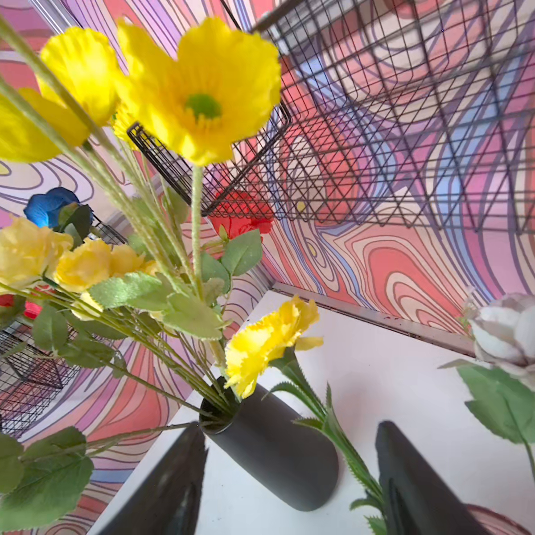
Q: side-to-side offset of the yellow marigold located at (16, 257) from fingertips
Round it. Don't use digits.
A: Left: seven inches.
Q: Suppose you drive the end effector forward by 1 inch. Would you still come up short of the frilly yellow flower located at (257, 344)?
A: Yes.
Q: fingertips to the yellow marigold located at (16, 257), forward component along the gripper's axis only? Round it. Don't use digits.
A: Five inches.
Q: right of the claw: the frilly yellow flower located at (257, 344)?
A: No.
